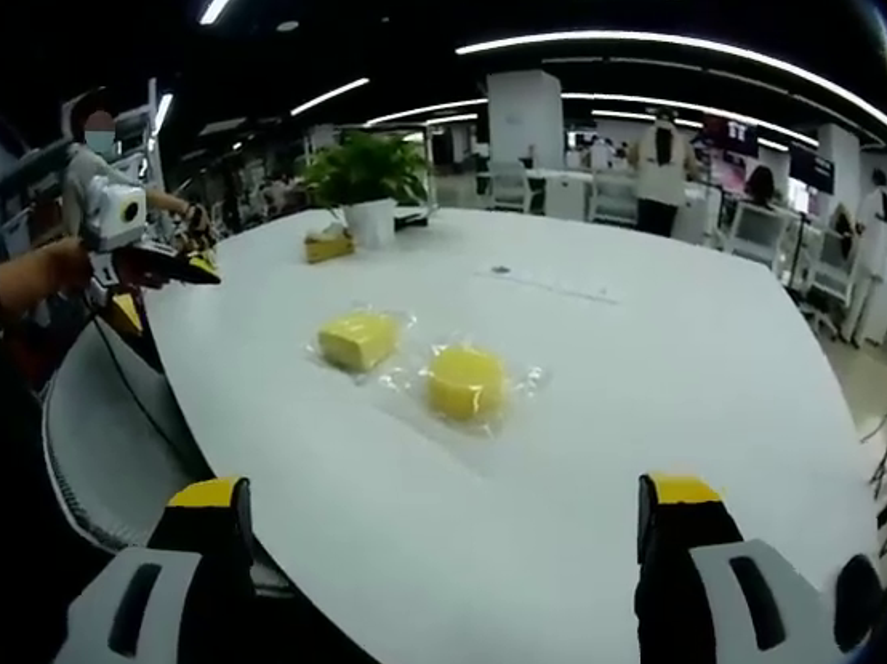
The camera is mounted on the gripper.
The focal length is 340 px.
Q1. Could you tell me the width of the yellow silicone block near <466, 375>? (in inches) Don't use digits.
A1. three inches

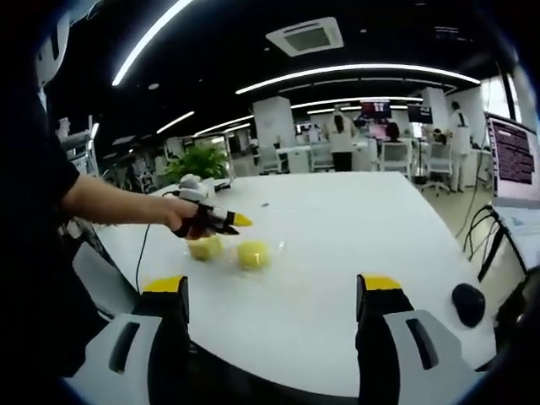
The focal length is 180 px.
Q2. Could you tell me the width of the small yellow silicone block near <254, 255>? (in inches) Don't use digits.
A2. three inches

